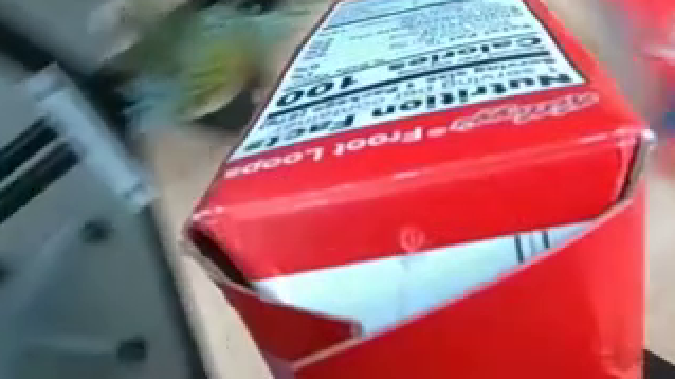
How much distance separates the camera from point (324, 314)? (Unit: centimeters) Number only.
5.3
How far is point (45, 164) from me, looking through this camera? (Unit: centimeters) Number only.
80.8
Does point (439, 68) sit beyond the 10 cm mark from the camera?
No.
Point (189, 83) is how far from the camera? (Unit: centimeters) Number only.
61.7
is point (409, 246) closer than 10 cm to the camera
Yes.
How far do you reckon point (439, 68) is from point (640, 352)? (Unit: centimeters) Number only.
3.4
